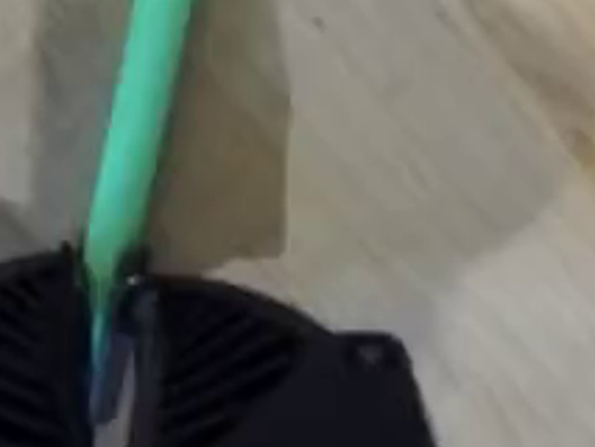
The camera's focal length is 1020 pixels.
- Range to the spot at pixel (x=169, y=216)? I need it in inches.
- 8.0 inches
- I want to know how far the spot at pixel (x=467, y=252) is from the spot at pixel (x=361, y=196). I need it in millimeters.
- 27 millimeters
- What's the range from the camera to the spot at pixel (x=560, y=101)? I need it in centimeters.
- 20.9 centimeters
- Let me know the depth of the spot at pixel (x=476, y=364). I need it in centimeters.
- 23.5 centimeters
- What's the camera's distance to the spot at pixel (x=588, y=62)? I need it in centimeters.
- 20.6 centimeters
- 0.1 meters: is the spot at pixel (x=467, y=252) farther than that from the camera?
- yes
